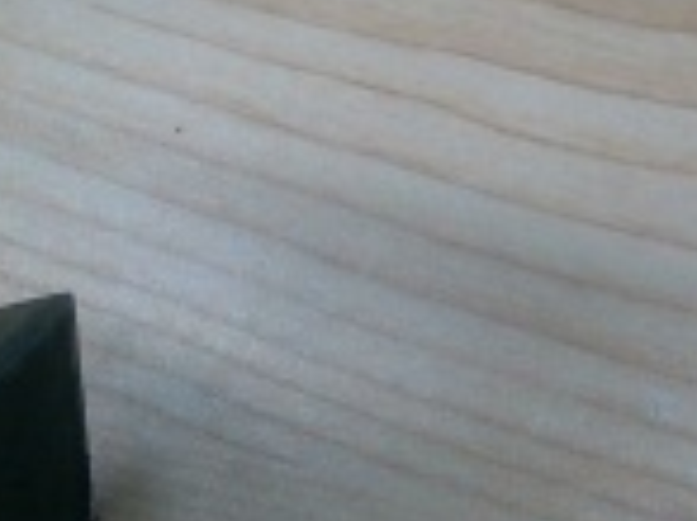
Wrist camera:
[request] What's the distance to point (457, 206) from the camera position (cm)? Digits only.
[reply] 11.7
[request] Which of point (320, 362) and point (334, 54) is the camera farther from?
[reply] point (334, 54)
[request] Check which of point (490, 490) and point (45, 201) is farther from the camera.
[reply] point (45, 201)
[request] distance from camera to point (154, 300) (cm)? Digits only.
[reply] 11.3
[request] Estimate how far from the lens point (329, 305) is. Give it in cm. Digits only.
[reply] 11.1
